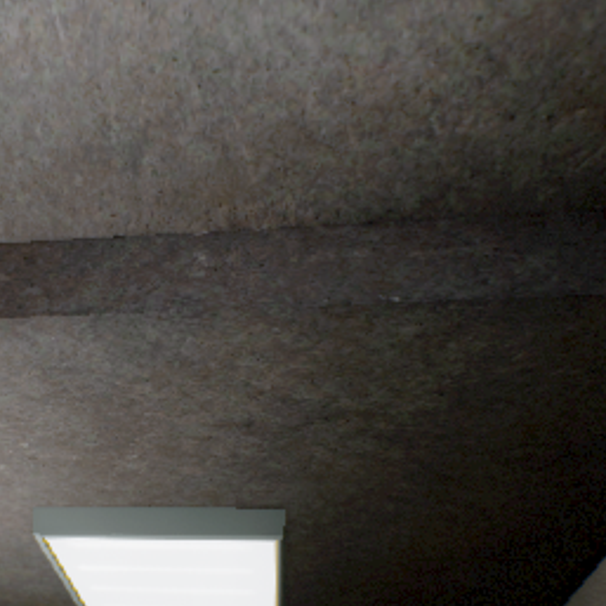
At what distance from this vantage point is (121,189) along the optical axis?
106 cm

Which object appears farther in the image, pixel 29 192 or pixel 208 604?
pixel 208 604

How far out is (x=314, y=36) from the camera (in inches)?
36.3

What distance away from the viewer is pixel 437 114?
1.02 m

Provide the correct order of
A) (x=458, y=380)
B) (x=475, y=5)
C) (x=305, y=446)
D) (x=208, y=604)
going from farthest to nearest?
1. (x=208, y=604)
2. (x=305, y=446)
3. (x=458, y=380)
4. (x=475, y=5)

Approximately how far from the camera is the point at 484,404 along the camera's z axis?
1.22 metres

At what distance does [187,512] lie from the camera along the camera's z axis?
4.77 ft

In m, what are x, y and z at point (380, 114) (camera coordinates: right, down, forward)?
(0.08, -0.22, 1.01)

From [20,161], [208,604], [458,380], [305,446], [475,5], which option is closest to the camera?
[475,5]

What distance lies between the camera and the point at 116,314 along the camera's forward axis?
1.02 meters

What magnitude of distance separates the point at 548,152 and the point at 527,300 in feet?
0.62

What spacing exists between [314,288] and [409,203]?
18 centimetres

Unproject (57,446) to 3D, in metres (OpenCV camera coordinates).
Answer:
(-0.44, 0.26, 1.27)

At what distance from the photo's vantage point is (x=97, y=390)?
1148mm

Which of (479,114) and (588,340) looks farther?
(588,340)

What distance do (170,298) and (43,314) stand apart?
0.18m

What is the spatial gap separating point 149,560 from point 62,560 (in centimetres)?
20

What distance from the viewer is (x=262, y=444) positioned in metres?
1.29

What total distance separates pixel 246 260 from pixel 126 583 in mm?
944

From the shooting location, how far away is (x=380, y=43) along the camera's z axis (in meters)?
0.94

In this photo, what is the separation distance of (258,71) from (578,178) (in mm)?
452

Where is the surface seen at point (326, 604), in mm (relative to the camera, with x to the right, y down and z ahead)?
(51, 763, 1869)

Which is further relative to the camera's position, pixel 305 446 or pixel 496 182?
pixel 305 446
